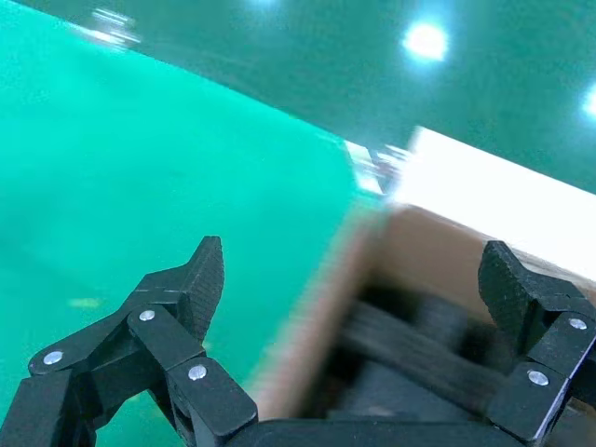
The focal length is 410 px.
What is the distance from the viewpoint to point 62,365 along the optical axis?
0.292 feet

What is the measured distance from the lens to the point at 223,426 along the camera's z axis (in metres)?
0.07

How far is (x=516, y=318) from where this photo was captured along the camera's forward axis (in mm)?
115

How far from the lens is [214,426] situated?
0.232ft

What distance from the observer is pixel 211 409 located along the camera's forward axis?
7.4 cm
